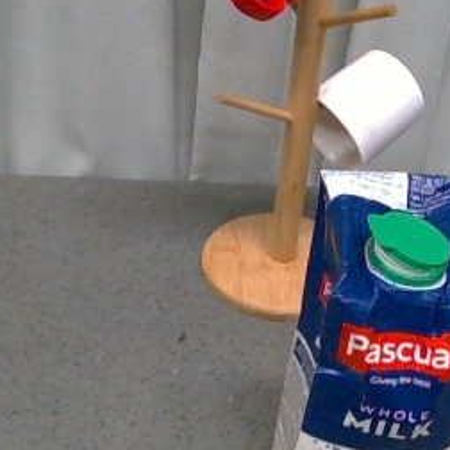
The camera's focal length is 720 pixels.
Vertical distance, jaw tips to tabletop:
0.279 m
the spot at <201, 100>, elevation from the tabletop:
0.091 m
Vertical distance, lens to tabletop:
0.351 m
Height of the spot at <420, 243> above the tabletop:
0.197 m
